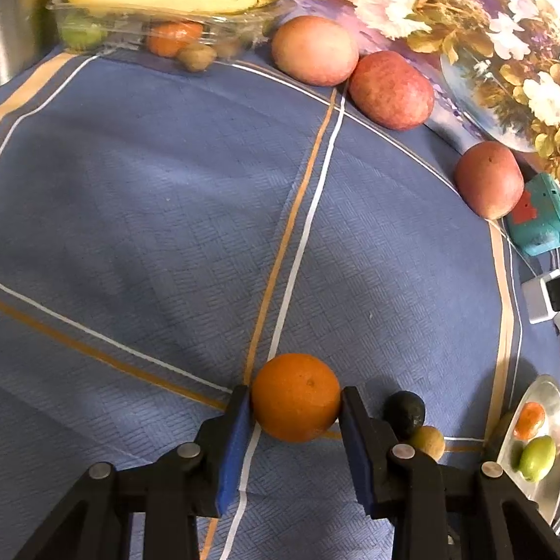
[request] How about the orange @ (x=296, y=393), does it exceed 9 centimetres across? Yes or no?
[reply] no
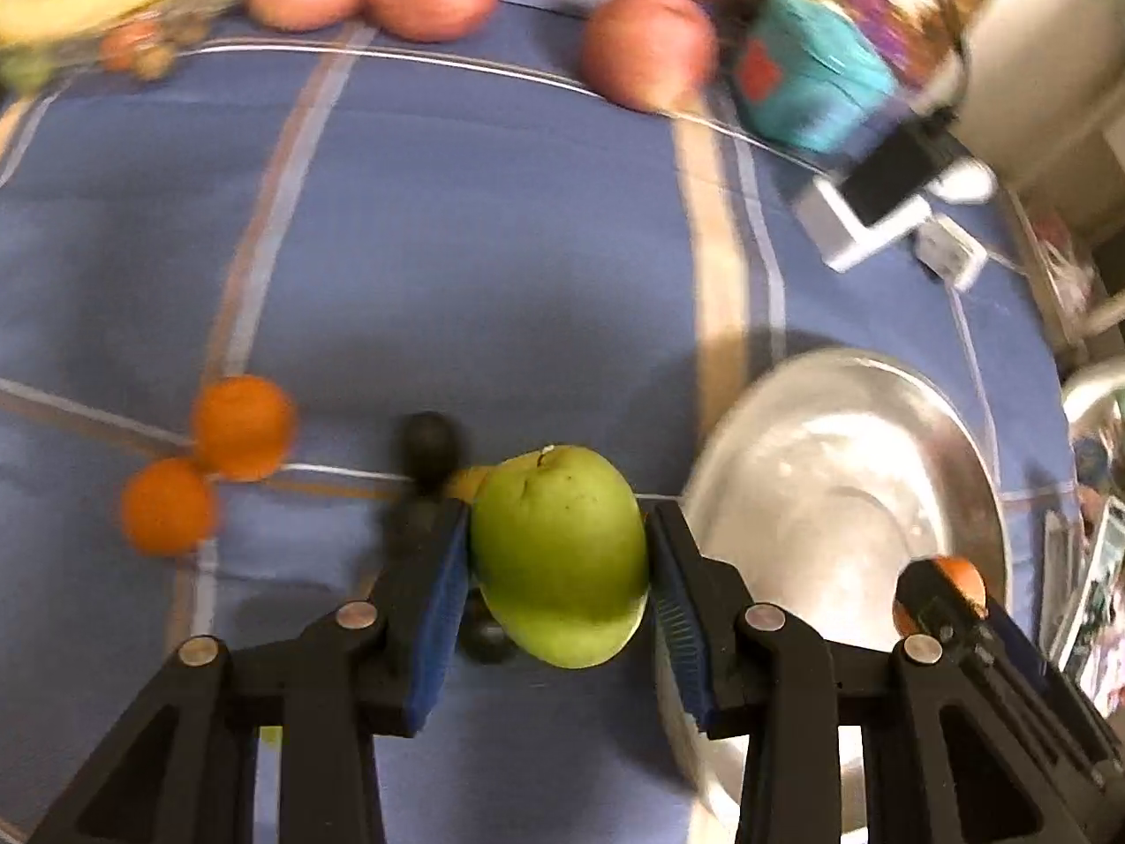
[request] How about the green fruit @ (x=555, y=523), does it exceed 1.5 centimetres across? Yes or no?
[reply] yes
